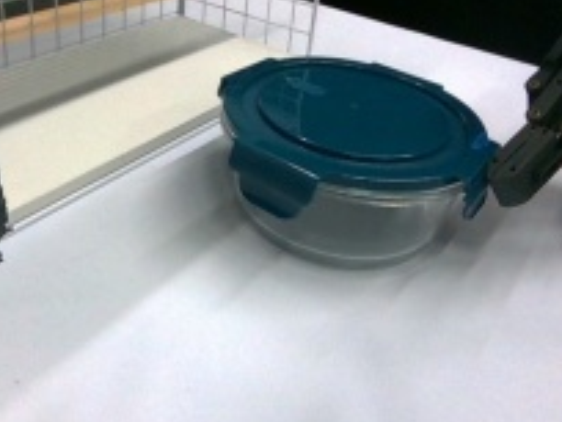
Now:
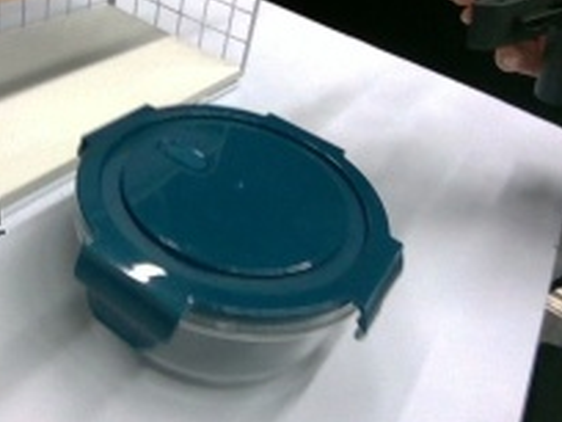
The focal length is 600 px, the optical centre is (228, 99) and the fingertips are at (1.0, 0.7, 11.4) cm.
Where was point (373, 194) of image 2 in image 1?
[470, 113]
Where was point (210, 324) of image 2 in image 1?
[341, 191]
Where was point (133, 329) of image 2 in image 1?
[279, 199]
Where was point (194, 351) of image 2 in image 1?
[328, 221]
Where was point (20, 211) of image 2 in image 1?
[137, 168]
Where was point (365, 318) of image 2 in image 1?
[470, 200]
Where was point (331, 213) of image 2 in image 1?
[434, 122]
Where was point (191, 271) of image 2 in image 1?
[321, 156]
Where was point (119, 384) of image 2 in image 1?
[266, 264]
